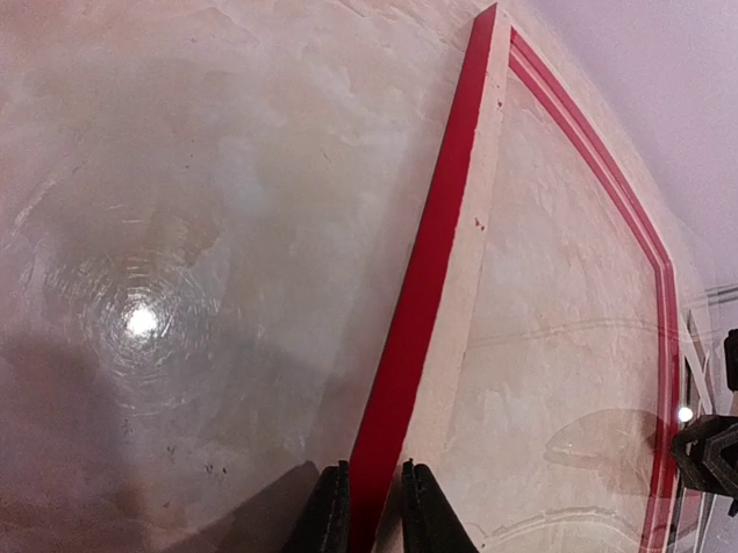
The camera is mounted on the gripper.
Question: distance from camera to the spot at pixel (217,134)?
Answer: 10.8 cm.

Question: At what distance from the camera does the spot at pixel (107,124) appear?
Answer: 8.8 cm.

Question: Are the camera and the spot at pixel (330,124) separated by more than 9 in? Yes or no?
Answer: No.

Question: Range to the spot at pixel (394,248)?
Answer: 13.9 cm.

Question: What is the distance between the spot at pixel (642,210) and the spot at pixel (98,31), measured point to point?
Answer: 39.6 cm.

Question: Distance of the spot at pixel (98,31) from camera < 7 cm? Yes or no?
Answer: No.

